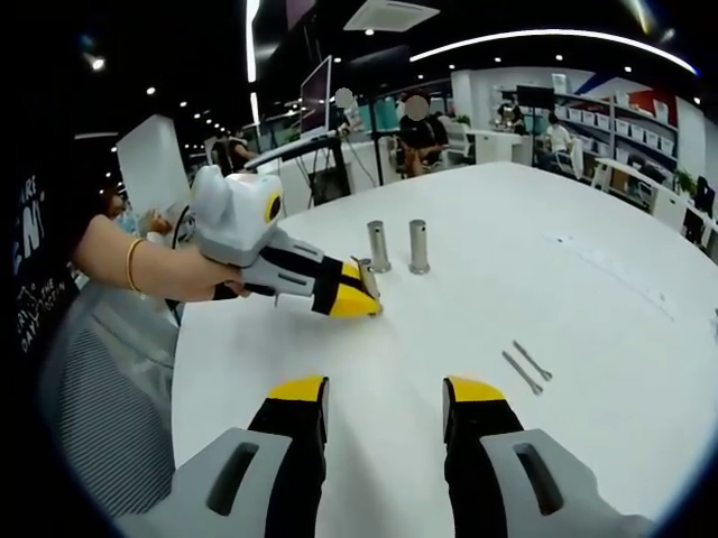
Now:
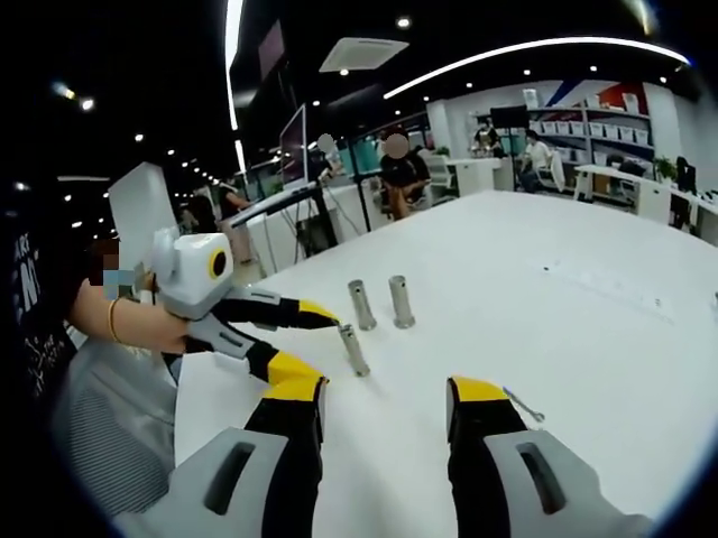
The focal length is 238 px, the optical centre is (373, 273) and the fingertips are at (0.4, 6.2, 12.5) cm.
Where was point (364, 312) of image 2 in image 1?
[380, 254]
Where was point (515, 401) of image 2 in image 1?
[524, 358]
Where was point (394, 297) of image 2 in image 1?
[412, 240]
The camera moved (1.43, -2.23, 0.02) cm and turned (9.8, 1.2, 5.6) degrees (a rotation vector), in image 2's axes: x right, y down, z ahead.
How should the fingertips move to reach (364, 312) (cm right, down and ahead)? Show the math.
Same point in image 1: (380, 254)
Lens distortion: small
Without the rotation = (380, 254) rotated by (-9.8, -1.2, -5.6) degrees = (375, 294)
Shift in y = 294 − 312 = -18 px
Pixels from centre = 294 − 273 = 21 px
Depth = (focal length × move down − pixels from centre × move ahead) ÷ shift = (238 × (-2.23) − 21 × 0.02) ÷ (-18) = (-530.74 − 0.42) ÷ (-18) = -531.16 ÷ (-18) = 29.5 cm
Right of the camera = (x − centre x) × depth ÷ focal length = (364 − 373) × 29.5 ÷ 238 = -1.1 cm
Down from the camera = (y − centre y) × depth ÷ focal length = (312 − 273) × 29.5 ÷ 238 = 4.8 cm
Offset = (right, down, depth) − fingertips = (-1.1, 4.8, 29.5) − (0.4, 6.2, 12.5) = (-1.5, -1.4, 17.0) cm
Is that point where the fingertips would close? no
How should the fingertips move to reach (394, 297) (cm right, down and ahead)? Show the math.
Same point in image 1: (412, 240)
Lens distortion: small
Without the rotation = (412, 240) rotated by (-9.8, -1.2, -5.6) degrees = (405, 278)
Shift in y = 278 − 297 = -19 px
Pixels from centre = 278 − 273 = 5 px
Depth = (focal length × move down − pixels from centre × move ahead) ÷ shift = (238 × (-2.23) − 5 × 0.02) ÷ (-19) = (-530.74 − 0.1) ÷ (-19) = -530.84 ÷ (-19) = 27.9 cm
Right of the camera = (x − centre x) × depth ÷ focal length = (394 − 373) × 27.9 ÷ 238 = 2.5 cm
Down from the camera = (y − centre y) × depth ÷ focal length = (297 − 273) × 27.9 ÷ 238 = 2.8 cm
Offset = (right, down, depth) − fingertips = (2.5, 2.8, 27.9) − (0.4, 6.2, 12.5) = (2.1, -3.4, 15.4) cm
Is that point where the fingertips would close? no
